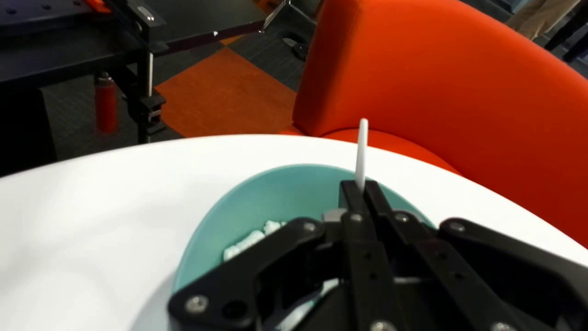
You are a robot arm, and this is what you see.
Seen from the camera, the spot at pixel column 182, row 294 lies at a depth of 8.8 cm.
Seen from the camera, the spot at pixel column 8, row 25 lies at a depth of 25.4 cm.
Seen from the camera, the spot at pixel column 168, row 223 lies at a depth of 21.9 cm.
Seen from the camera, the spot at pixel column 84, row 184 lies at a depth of 21.2 cm.
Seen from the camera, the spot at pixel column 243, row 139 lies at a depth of 29.0 cm.
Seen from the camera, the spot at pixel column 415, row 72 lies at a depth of 83.6 cm.
